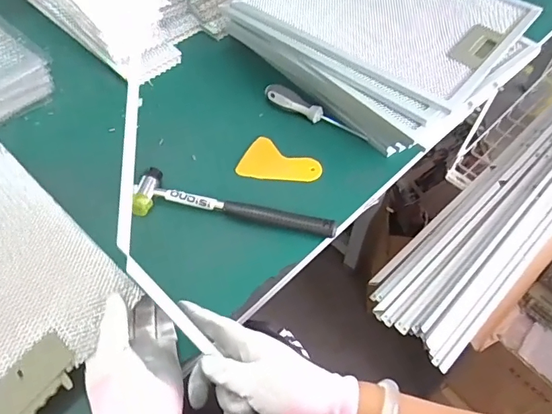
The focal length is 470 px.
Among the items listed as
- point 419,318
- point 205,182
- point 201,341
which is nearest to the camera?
point 201,341

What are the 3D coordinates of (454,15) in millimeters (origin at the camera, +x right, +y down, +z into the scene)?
(243, -260, 656)

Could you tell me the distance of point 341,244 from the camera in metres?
1.319

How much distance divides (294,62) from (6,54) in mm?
404

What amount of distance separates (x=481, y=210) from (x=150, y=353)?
1.885 feet

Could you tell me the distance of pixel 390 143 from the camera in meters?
0.621

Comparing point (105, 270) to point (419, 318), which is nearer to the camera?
point (105, 270)

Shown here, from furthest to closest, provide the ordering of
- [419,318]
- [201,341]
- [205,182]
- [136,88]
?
[419,318] > [205,182] > [136,88] > [201,341]

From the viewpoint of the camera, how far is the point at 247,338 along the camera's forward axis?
42.0 centimetres

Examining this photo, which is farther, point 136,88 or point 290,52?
point 290,52

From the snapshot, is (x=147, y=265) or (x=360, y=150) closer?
(x=147, y=265)

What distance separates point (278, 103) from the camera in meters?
0.662

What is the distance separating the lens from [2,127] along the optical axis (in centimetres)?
63.8

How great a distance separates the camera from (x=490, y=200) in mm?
793

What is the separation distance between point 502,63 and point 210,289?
0.451 m

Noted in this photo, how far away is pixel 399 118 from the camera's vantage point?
1.845ft

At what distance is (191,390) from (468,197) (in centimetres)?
58.7

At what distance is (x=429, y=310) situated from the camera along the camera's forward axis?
0.668 metres

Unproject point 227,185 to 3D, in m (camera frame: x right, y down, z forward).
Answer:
(-0.061, -0.027, 0.595)

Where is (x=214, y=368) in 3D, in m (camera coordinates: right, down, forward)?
(-0.054, 0.141, 0.411)

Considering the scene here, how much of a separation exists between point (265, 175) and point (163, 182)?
0.129 m

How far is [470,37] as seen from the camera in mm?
615

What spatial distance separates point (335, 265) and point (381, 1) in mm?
813
